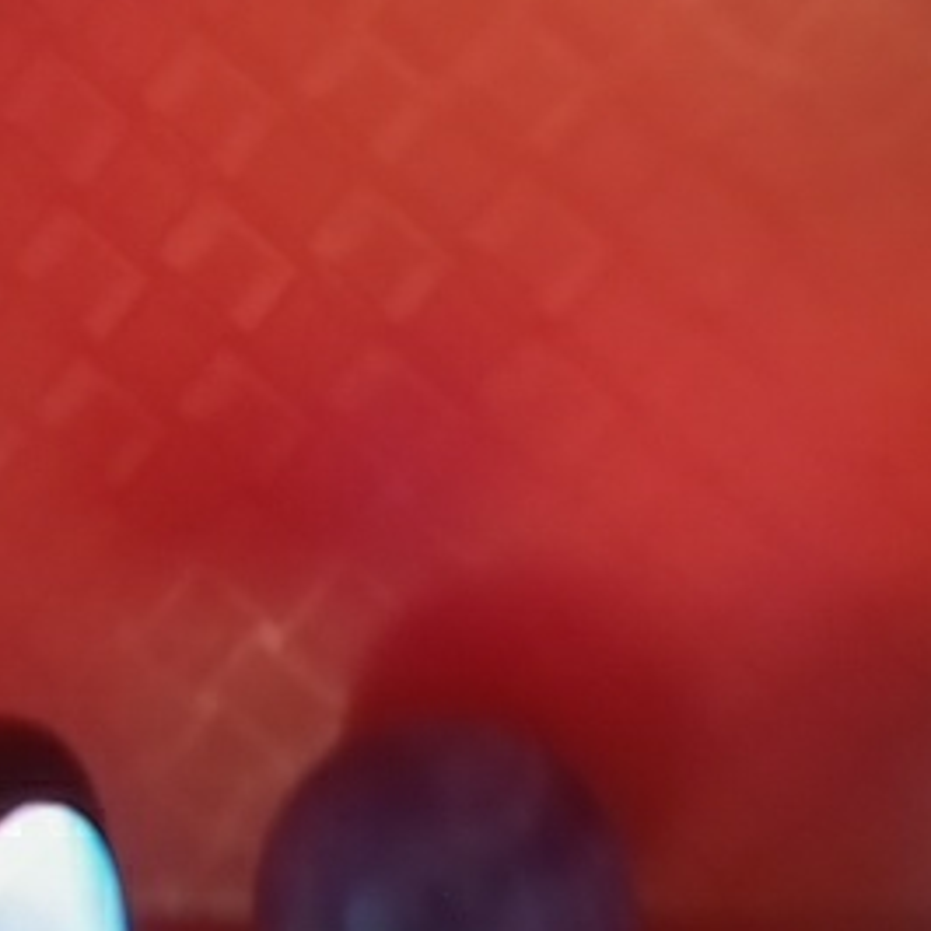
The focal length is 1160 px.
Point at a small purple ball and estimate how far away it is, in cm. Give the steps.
Location: (442, 911)
Endpoints: (257, 927), (635, 927)
Apparent size = 635 − 257 = 378 px
Real size ≈ 2.4 cm
Distance = focal length × real size / apparent size = 1160 × 2.4 / 378 = 7.4 cm
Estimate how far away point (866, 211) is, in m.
0.078
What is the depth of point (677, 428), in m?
0.081
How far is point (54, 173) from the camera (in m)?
0.083
